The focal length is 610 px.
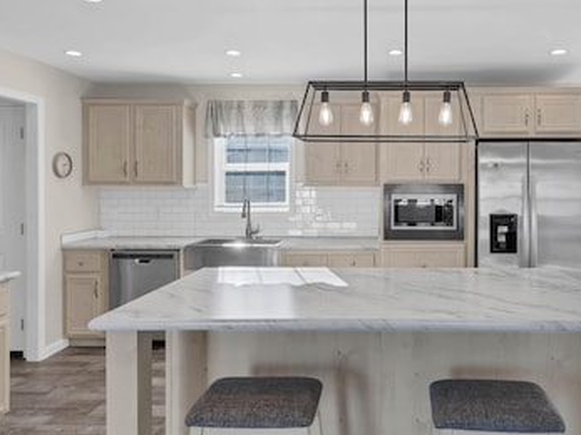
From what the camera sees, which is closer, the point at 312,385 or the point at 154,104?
the point at 312,385

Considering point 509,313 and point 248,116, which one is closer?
point 509,313

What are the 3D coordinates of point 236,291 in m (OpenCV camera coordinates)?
(-0.21, 0.30, 2.55)

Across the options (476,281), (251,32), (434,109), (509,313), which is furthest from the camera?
(434,109)

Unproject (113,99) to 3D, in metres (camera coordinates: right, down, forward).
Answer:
(-1.54, -1.05, 5.56)

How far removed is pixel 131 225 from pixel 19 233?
1.12m

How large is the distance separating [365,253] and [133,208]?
229 cm

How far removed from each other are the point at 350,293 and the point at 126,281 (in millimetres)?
3216

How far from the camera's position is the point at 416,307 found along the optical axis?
7.14 feet

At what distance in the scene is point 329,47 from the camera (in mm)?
4141

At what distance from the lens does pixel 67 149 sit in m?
5.39

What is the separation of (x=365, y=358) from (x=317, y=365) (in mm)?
217

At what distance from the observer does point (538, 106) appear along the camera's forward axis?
4776 mm

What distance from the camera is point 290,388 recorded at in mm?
2278

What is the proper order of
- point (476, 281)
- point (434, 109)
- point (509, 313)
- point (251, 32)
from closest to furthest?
point (509, 313) → point (476, 281) → point (251, 32) → point (434, 109)

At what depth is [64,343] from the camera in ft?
17.6

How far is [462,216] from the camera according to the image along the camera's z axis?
5053 millimetres

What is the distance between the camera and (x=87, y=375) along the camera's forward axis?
180 inches

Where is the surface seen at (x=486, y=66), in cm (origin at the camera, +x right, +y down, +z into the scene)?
(155, -120, 461)

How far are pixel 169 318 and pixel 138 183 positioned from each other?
3.69 meters

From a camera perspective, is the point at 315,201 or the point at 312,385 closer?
the point at 312,385

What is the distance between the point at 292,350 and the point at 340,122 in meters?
2.88

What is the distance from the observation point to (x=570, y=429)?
259 centimetres
